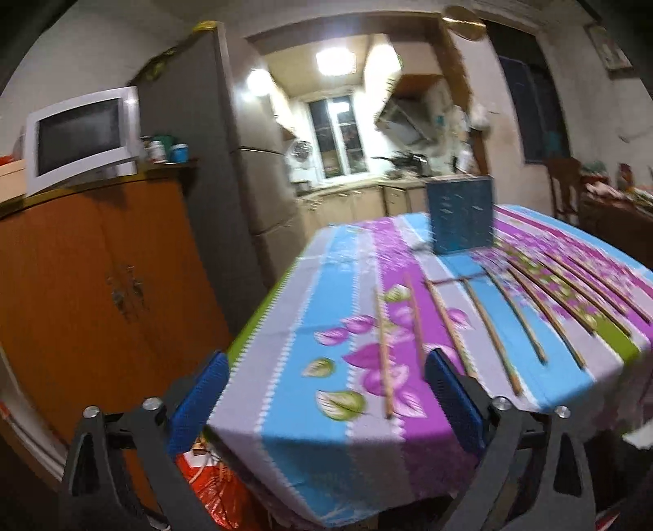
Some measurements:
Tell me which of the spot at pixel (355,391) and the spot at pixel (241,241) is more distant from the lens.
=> the spot at pixel (241,241)
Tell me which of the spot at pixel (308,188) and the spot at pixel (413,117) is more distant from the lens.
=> the spot at pixel (308,188)
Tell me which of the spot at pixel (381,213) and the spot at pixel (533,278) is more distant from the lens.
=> the spot at pixel (381,213)
